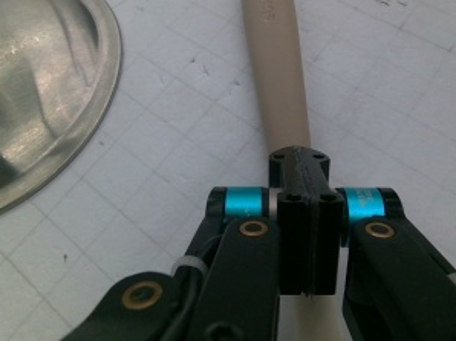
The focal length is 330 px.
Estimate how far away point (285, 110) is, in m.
0.11
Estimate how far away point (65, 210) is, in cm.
13.0
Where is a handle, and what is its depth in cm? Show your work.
Pixel: (268, 5)
Edge pixels: (253, 64), (300, 58)
Size in pixels = sqrt((300 - 253)**2 + (64 - 58)**2) = 47 px
Real size ~ 2.0 cm
Depth = focal length * real size / size in pixels = 330 * 2.0 / 47 = 14.0 cm
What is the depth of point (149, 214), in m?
0.13
